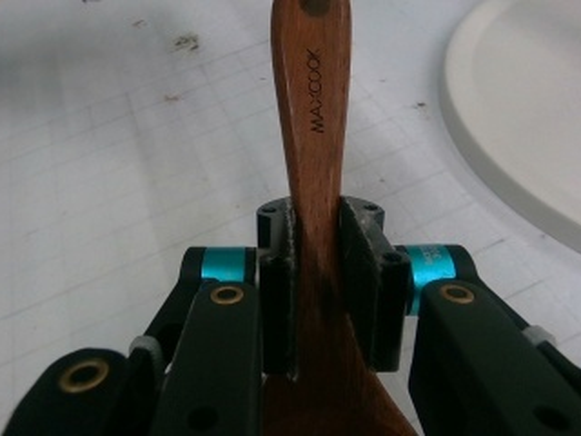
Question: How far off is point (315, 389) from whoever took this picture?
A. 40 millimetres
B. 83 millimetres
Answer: B

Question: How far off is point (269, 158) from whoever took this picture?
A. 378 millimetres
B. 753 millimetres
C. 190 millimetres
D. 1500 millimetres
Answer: C

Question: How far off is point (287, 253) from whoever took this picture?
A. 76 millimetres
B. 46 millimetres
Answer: A

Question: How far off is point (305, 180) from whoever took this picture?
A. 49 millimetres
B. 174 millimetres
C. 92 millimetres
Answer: C

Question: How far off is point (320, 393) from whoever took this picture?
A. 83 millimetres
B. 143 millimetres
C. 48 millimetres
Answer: A

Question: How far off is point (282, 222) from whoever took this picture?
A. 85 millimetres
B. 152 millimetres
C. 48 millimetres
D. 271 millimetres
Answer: A

